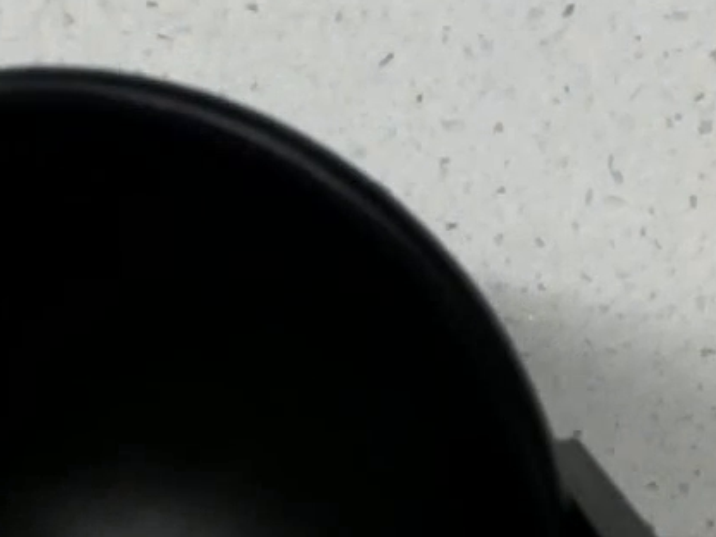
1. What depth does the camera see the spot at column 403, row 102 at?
27.7 cm.
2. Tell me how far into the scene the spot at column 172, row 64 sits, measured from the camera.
26.9 cm.
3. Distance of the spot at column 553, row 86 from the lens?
28.1 cm.
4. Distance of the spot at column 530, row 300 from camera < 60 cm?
Yes.
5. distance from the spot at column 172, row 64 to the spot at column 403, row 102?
5.0 cm.
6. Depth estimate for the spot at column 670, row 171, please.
28.9 cm.
